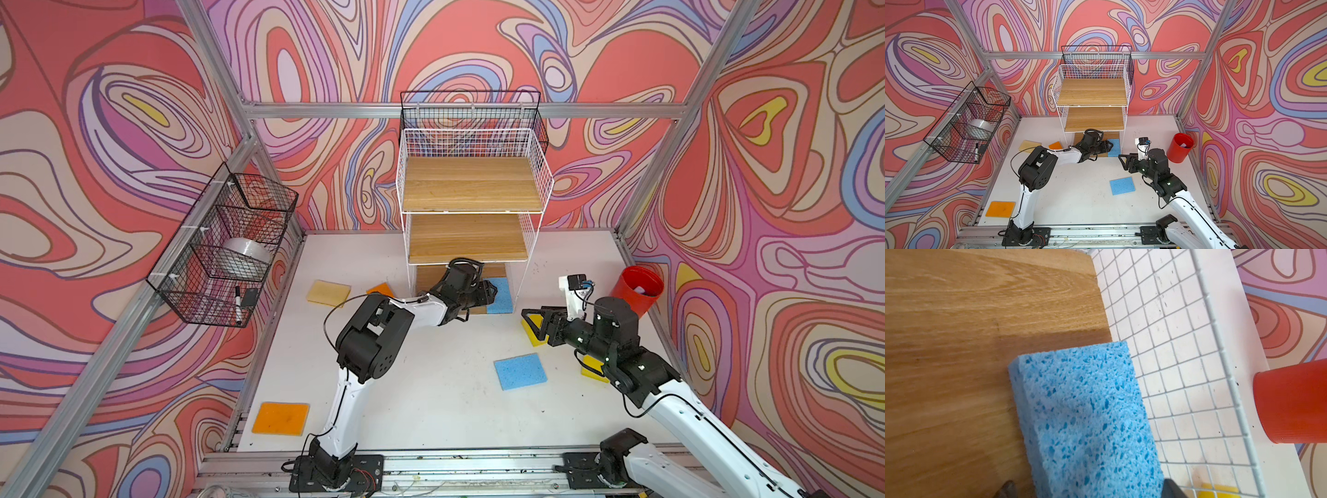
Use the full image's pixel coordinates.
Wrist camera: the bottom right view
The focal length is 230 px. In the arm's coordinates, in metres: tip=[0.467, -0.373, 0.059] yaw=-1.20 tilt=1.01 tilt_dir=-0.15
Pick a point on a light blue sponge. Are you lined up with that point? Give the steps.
Light blue sponge: at (1089, 438)
Where the gripper would land if lowered vertically: (1070, 493)
Gap right in the image ≈ 0.010 m
Gap up in the image ≈ 0.022 m
Image right, in the arm's axes = (cos(yaw), sin(yaw)) = (cos(-1.20), sin(-1.20)) = (0.362, -0.932)
Image up, in the arm's axes = (-sin(yaw), cos(yaw)) = (0.932, 0.362)
Move = gap right × image right + gap up × image up = 0.010 × (0.362, -0.932) + 0.022 × (0.932, 0.362) = (0.024, -0.001) m
Goal = tip + move = (0.467, -0.373) + (0.024, -0.001) = (0.491, -0.374) m
Length of the move = √(0.024² + (-0.001)²) = 0.024 m
Lined up (within 0.02 m)? 0.024 ≥ 0.02, so no
